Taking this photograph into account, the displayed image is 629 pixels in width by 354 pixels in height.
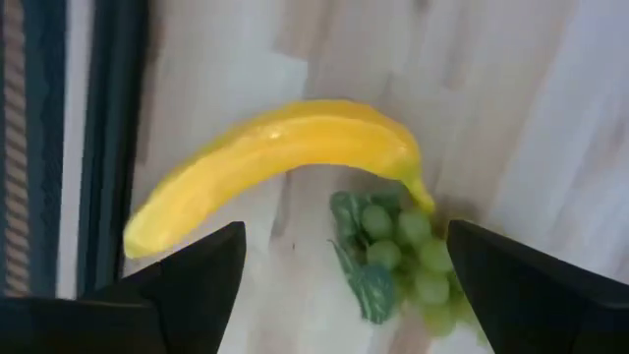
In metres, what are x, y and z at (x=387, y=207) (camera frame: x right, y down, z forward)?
(0.041, 0.016, 0.185)

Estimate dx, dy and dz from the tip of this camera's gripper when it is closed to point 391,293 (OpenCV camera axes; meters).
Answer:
(0.031, 0.043, 0.065)

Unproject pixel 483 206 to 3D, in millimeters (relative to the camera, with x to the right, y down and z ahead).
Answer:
(106, 17, 202)

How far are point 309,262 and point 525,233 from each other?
143 millimetres

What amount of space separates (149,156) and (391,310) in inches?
6.92

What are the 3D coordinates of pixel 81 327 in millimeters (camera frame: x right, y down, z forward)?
(-32, 20, 42)

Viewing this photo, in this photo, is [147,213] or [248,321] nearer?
[147,213]

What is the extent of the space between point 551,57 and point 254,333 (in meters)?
0.262

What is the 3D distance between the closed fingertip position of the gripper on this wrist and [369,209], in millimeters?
77

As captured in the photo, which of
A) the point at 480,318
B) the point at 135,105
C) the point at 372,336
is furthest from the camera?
the point at 372,336

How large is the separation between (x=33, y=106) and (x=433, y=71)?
243mm

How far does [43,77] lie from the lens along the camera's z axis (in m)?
0.189

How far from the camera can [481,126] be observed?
19.0 cm

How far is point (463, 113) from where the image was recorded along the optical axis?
0.188 meters

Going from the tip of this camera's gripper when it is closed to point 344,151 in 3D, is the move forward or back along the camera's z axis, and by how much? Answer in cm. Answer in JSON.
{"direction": "forward", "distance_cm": 6.0}

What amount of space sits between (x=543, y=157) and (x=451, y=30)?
0.313ft

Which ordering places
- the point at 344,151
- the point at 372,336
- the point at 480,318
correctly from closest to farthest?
the point at 480,318
the point at 344,151
the point at 372,336

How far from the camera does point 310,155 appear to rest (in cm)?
17.0

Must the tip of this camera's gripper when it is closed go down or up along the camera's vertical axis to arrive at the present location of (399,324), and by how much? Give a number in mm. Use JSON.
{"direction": "down", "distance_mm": 84}

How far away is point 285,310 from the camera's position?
0.227 m

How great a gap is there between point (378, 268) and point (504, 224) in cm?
9.5

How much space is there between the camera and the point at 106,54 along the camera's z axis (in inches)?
6.89

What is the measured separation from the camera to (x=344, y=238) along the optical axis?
0.184 metres

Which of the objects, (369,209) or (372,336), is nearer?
(369,209)

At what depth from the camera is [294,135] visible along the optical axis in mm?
164

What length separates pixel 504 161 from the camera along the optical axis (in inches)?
7.66
